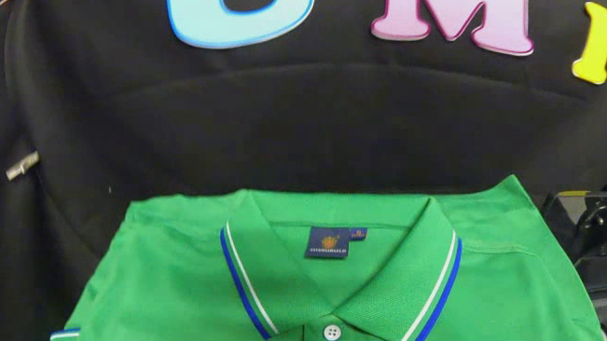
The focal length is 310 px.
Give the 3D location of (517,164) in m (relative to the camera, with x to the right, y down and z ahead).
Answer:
(0.586, -0.052, 0.707)

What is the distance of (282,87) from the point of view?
2.048 ft

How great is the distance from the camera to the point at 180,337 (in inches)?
5.80

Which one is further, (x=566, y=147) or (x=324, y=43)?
(x=566, y=147)

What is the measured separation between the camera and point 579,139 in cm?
62.2

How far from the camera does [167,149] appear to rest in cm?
70.6

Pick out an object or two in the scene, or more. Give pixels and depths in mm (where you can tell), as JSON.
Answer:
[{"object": "dark label", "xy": [327, 242]}, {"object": "green polo shirt", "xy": [156, 323], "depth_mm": 158}, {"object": "collar", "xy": [388, 287], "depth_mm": 159}]

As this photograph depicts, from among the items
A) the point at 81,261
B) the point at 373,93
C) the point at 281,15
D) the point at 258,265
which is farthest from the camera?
the point at 81,261

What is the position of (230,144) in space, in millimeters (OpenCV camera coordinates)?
(-170, -74, 706)

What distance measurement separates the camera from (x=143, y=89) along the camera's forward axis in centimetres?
60.4

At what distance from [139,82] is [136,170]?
283 mm

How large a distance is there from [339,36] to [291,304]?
1.865 feet

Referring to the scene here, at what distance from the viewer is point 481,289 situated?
155mm

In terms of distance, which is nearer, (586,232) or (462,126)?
(586,232)

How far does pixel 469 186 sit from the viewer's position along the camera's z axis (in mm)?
771

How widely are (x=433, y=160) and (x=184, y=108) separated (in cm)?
61.0

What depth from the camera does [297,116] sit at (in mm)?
667

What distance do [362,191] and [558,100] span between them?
61.8 cm
